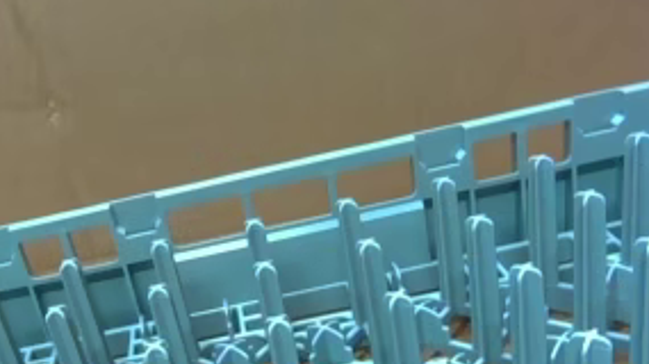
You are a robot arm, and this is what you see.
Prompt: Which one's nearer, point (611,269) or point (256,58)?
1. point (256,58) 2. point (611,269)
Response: 2. point (611,269)

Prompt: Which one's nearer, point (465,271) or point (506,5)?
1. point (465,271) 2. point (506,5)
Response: 1. point (465,271)

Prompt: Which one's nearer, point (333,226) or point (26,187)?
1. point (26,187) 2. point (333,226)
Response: 2. point (333,226)

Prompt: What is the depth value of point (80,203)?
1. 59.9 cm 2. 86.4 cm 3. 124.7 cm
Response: 1. 59.9 cm

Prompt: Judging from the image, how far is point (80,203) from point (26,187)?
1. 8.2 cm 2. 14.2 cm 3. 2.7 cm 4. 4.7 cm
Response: 4. 4.7 cm

